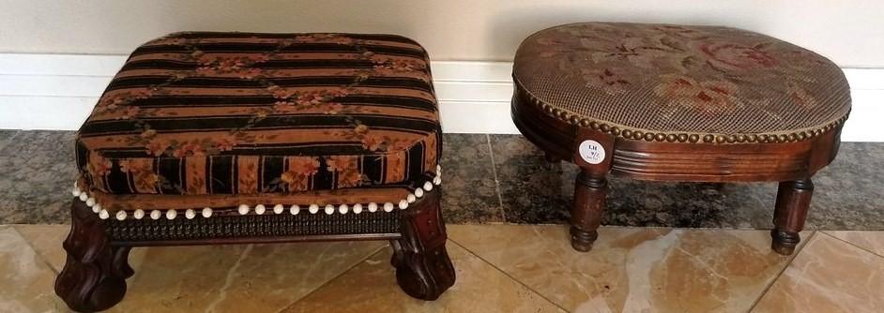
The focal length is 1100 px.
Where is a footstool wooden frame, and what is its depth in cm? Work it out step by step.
Position in the image: (672, 153)
Opposite edges: (514, 122), (827, 164)
Apparent size = √((827 - 514)² + (164 - 122)²) = 316 px
True size ≈ 34.2 cm
Distance from the camera = focal length · true size / apparent size = 1100 · 34.2 / 316 = 119.1 cm
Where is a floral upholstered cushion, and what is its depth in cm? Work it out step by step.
Position in the image: (262, 120)
Opposite edges: (79, 134), (436, 109)
Apparent size = √((436 - 79)² + (134 - 109)²) = 358 px
True size ≈ 36.5 cm
Distance from the camera = focal length · true size / apparent size = 1100 · 36.5 / 358 = 112.2 cm
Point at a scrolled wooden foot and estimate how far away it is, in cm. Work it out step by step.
Position in the image: (423, 252)
Opposite edges: (422, 201), (424, 299)
Apparent size = √((424 - 422)² + (299 - 201)²) = 98 px
True size ≈ 10.6 cm
Distance from the camera = focal length · true size / apparent size = 1100 · 10.6 / 98 = 119.0 cm
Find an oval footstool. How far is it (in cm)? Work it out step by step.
Position in the image: (680, 112)
Opposite edges: (517, 93), (838, 129)
Apparent size = √((838 - 517)² + (129 - 93)²) = 323 px
True size ≈ 35.1 cm
Distance from the camera = focal length · true size / apparent size = 1100 · 35.1 / 323 = 119.5 cm
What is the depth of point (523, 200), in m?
1.421
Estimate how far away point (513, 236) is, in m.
1.338
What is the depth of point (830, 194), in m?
1.466
